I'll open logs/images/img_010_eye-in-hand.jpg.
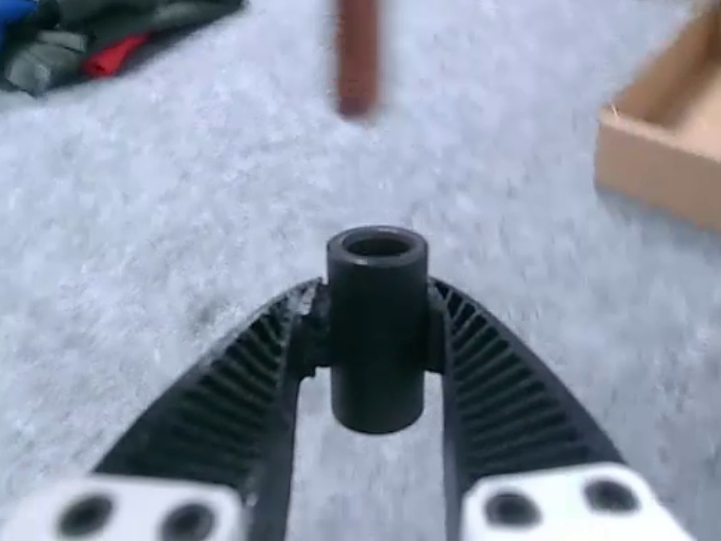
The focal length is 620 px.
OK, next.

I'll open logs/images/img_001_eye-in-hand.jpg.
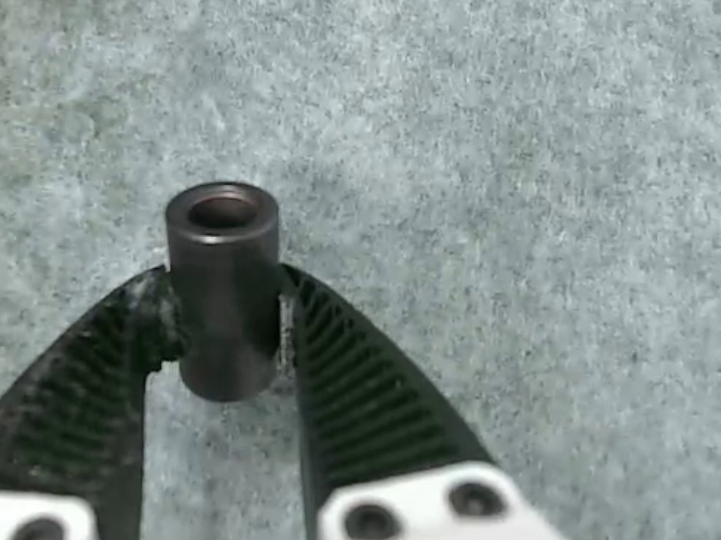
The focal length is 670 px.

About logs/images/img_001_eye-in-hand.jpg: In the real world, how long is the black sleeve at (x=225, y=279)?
About 0.04 meters
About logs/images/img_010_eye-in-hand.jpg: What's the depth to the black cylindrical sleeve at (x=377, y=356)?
About 0.11 meters
